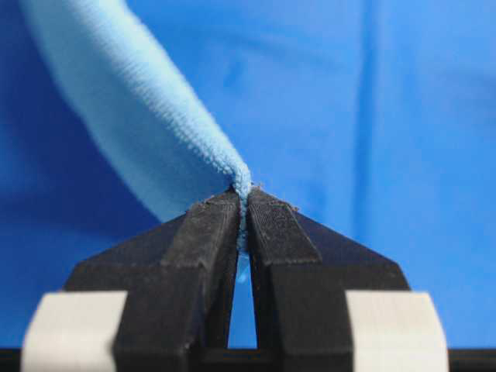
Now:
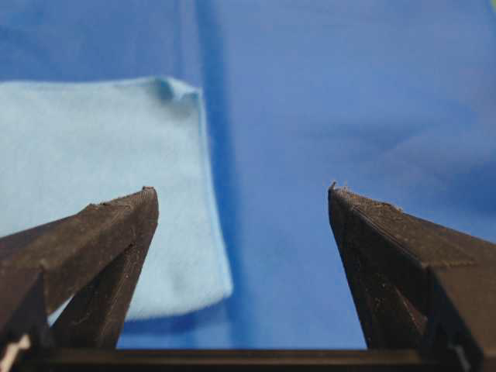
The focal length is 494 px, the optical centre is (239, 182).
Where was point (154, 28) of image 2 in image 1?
out of view
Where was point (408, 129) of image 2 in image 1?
out of view
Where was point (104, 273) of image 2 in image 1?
on the gripper
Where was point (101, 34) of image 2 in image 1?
out of view
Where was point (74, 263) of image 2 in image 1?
on the gripper
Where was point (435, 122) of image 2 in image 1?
out of view
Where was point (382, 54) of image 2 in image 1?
out of view
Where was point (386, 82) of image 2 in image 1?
out of view
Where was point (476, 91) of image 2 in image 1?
out of view
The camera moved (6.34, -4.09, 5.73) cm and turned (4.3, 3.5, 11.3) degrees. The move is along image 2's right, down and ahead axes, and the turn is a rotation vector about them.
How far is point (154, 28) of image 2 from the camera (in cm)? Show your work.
Match in image 1: out of view, so can't triangulate
Depth ≈ 35.2 cm
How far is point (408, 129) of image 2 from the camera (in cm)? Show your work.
Match in image 1: out of view, so can't triangulate
Depth ≈ 34.5 cm
